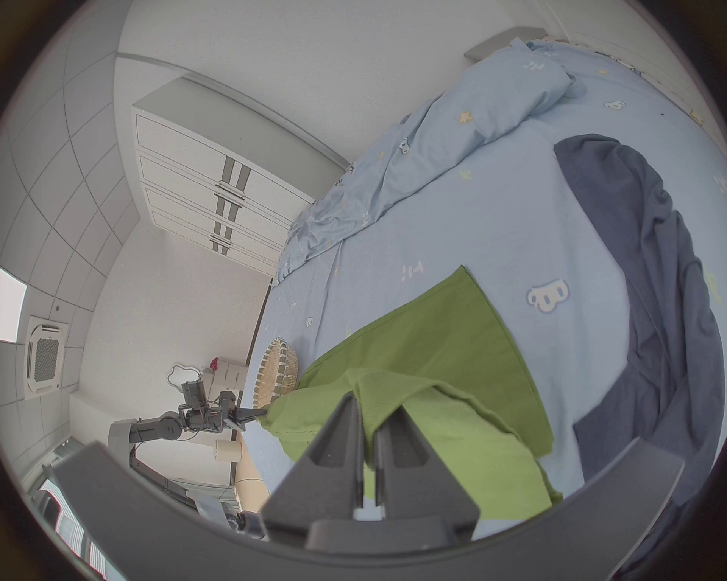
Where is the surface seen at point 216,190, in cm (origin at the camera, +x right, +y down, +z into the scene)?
(-109.2, -74.9, 114.6)

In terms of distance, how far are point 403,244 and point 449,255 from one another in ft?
0.406

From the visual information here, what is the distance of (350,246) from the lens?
602 mm

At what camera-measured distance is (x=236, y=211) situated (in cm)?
135.5

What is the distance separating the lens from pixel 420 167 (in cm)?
41.0

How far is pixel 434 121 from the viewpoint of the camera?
37.7 cm

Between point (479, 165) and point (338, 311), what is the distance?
46.6 centimetres

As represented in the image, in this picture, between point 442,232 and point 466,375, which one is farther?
point 442,232

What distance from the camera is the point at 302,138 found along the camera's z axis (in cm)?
123.9

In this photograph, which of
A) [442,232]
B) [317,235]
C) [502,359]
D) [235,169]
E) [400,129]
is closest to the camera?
[502,359]

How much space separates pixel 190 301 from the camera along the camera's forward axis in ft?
8.452

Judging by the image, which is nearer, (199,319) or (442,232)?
(442,232)

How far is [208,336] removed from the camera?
2689 mm

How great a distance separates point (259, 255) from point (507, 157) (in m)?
2.209

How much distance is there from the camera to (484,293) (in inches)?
9.38

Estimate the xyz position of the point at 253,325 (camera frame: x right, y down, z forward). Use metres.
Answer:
(-1.983, 0.619, 3.261)

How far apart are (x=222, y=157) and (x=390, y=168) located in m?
1.155

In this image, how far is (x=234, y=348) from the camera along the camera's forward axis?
295.3cm

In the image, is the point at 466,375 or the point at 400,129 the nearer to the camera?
the point at 466,375

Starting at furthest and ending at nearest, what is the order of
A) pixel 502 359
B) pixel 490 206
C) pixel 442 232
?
pixel 442 232, pixel 490 206, pixel 502 359

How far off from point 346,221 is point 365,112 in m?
1.062

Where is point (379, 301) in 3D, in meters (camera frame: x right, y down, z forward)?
(0.034, 0.021, 0.398)

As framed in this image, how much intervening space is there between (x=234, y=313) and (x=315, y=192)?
2.843 m
